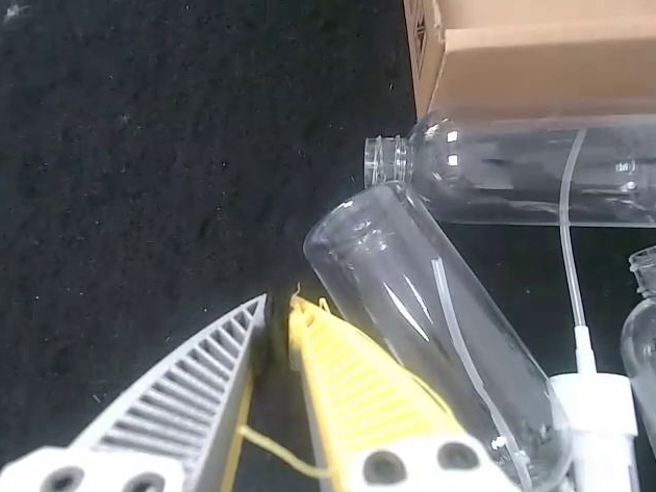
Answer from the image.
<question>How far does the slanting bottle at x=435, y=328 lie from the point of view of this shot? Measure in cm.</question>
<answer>13.7 cm</answer>
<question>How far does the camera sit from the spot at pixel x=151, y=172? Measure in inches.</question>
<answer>7.8 in</answer>
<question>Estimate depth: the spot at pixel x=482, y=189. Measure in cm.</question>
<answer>15.9 cm</answer>
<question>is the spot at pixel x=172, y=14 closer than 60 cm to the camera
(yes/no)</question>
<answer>yes</answer>
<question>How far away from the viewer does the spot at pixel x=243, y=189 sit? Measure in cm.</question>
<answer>19.3 cm</answer>
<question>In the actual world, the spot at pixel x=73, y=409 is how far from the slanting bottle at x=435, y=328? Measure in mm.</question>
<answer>131 mm</answer>
